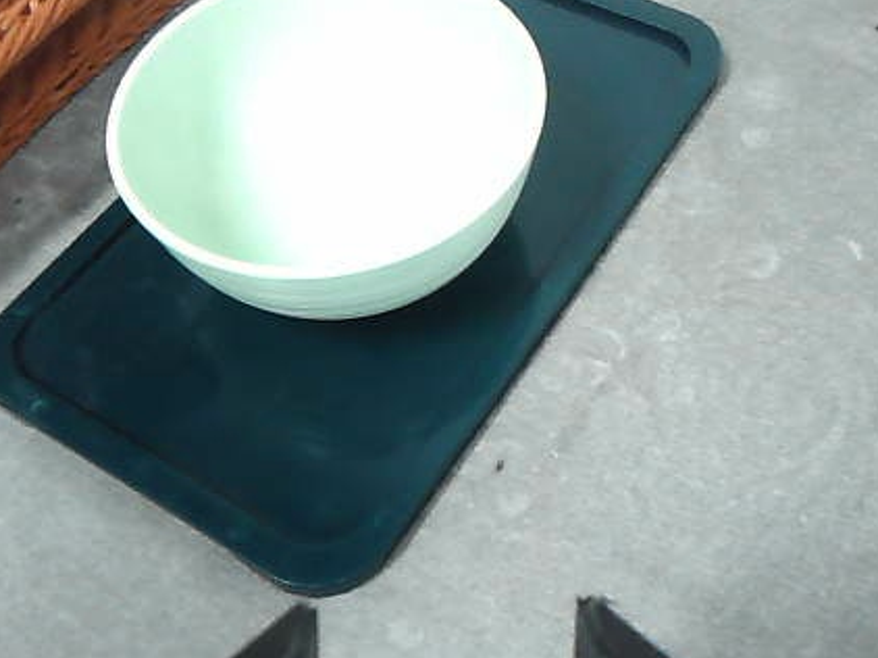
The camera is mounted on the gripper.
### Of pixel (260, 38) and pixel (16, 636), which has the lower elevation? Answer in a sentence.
The one that's lower is pixel (16, 636).

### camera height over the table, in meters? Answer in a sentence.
The lens's height over the table is 0.269 m.

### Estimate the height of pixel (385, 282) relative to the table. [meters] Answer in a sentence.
Relative to the table, the height of pixel (385, 282) is 0.055 m.

